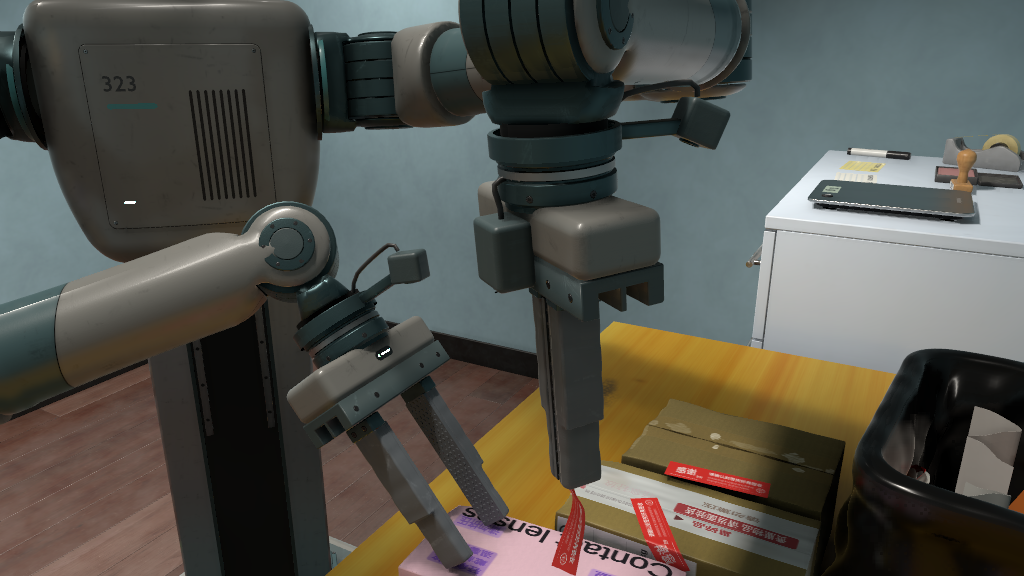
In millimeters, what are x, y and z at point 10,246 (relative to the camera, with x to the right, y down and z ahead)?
(-1620, -134, 2404)

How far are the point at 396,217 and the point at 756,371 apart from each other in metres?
2.011

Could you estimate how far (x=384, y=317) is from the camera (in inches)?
121.00

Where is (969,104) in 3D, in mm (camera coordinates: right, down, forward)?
(1166, -468, 1896)

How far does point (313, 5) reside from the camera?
279.5 centimetres

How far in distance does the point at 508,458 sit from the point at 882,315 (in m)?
0.654

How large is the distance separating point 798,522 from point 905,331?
0.661m

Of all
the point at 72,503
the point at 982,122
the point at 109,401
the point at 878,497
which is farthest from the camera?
the point at 109,401

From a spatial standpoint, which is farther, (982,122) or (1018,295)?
(982,122)

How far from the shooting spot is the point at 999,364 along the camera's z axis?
28.36 inches

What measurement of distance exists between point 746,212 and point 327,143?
1.642 meters

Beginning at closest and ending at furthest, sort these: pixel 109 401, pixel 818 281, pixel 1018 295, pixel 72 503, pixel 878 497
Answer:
pixel 878 497 → pixel 1018 295 → pixel 818 281 → pixel 72 503 → pixel 109 401

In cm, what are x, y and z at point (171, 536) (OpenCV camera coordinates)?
(-87.4, 63.8, 190.9)

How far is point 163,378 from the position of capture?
1.117 m

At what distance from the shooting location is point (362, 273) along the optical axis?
3062mm

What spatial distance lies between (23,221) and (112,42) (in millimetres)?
2002

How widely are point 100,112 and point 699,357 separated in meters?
0.862

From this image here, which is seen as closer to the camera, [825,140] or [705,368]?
[705,368]

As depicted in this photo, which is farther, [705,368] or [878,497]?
[705,368]

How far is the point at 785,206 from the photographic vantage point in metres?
1.245

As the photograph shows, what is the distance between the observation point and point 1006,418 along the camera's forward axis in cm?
71.4

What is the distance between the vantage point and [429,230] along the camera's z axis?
2.834m

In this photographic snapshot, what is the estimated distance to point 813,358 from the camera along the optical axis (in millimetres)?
1213
